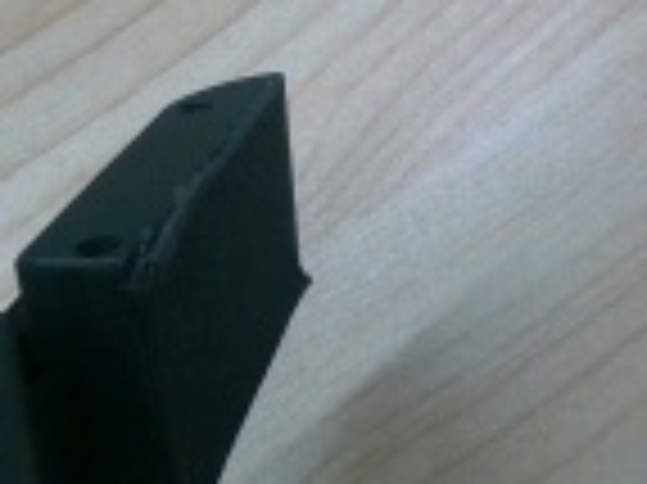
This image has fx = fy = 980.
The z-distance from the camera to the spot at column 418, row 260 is 12.4 cm.
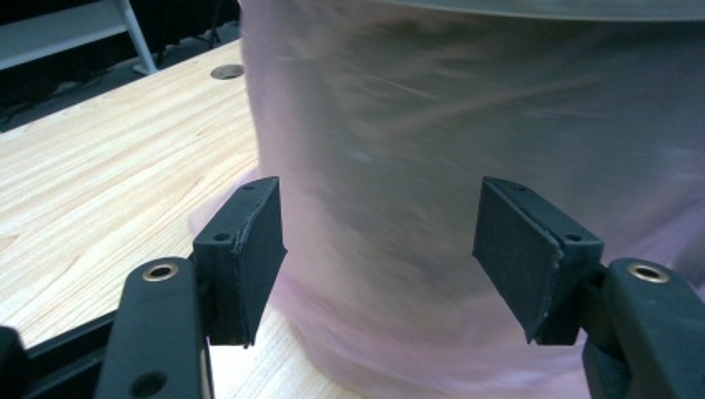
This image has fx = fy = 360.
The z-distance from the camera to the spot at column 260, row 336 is 22.0 cm.
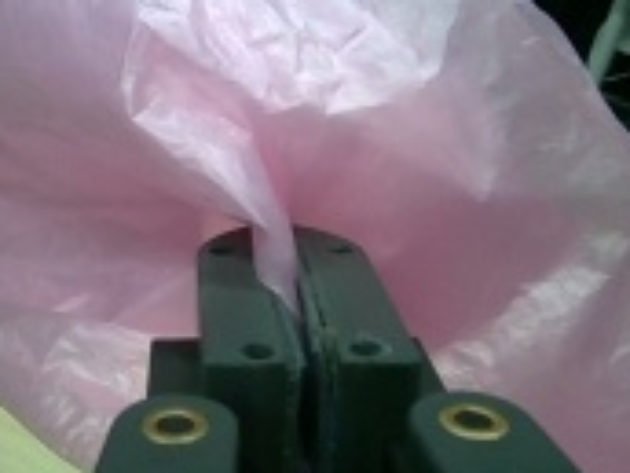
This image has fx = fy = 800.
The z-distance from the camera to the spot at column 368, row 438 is 8.0 cm.
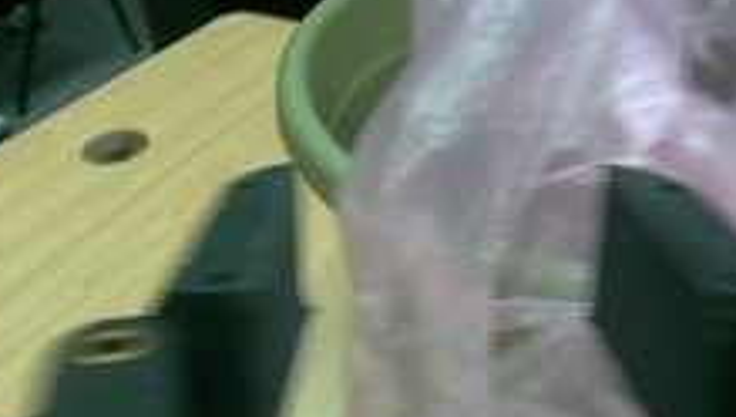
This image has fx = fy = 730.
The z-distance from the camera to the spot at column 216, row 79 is 63.4 cm.
